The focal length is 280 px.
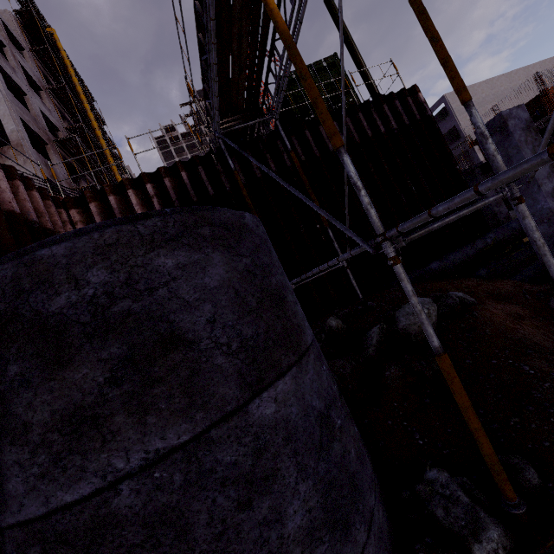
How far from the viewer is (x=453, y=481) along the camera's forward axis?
2682 millimetres

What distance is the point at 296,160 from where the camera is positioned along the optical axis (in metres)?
6.70

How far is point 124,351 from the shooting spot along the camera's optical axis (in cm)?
176

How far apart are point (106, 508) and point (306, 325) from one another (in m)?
2.10

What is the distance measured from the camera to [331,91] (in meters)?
10.2

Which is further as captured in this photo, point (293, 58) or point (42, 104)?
point (42, 104)

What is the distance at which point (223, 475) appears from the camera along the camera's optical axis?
1803 mm

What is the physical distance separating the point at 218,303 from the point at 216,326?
18 cm

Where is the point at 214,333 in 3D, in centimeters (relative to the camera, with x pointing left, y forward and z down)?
(45, 201, 41)

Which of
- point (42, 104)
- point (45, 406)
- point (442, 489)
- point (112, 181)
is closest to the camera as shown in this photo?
point (45, 406)

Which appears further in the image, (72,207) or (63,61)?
(63,61)

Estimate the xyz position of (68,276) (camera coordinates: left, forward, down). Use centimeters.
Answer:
(132, 175, 0)

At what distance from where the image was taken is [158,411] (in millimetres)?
1753

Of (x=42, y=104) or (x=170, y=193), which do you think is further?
(x=42, y=104)

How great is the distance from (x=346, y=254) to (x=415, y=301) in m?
0.95

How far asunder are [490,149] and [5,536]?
16.0 feet

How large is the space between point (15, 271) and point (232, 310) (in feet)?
4.53

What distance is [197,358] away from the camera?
1.91 meters

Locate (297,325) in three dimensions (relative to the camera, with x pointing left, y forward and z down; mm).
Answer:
(-200, 2719, 472)

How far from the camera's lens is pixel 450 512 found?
8.30ft

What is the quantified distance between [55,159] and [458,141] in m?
50.7

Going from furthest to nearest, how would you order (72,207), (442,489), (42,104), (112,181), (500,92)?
(500,92) → (112,181) → (42,104) → (72,207) → (442,489)

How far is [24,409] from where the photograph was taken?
167 cm
